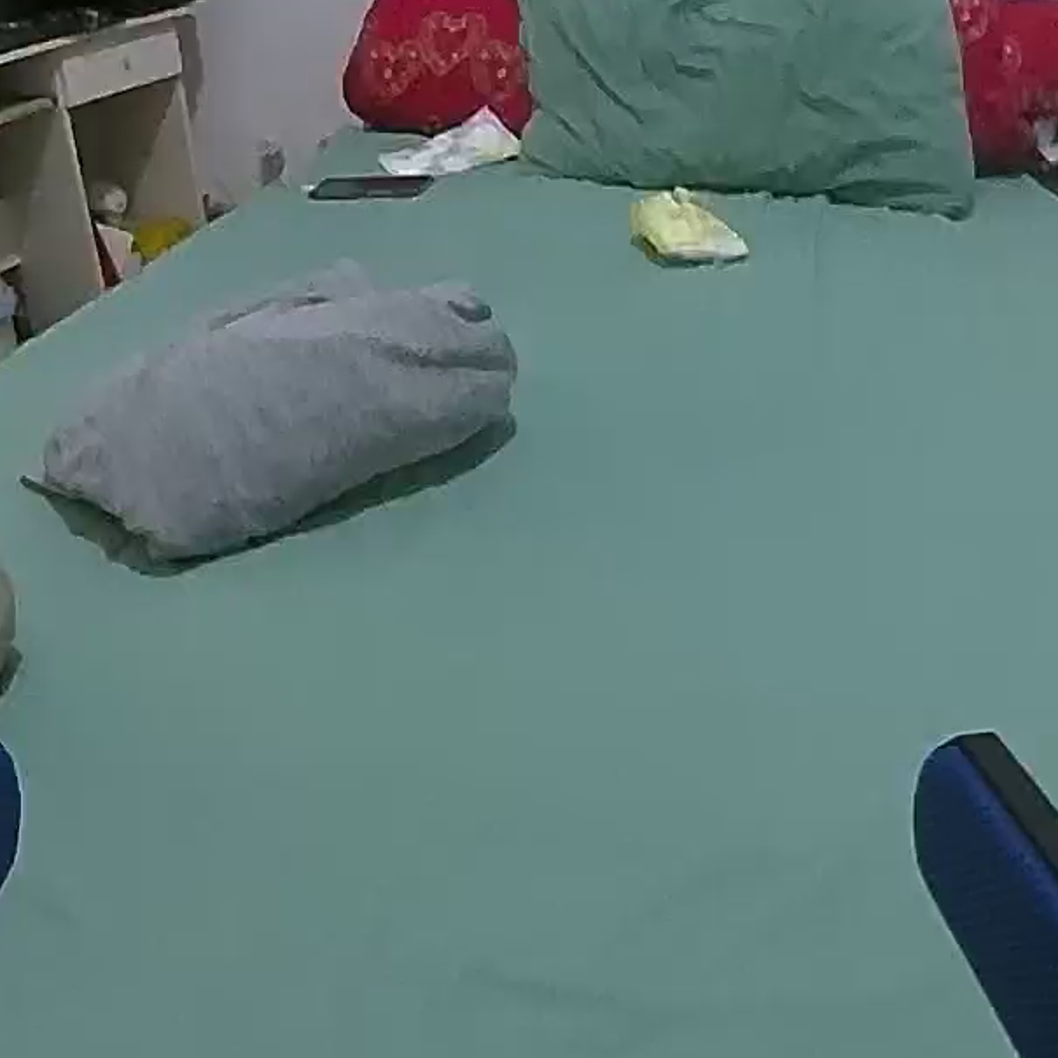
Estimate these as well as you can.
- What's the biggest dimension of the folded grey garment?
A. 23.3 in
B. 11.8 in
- B.
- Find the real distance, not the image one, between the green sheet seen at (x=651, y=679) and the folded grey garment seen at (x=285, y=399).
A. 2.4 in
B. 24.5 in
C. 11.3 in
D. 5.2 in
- C.
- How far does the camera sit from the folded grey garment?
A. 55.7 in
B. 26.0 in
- B.
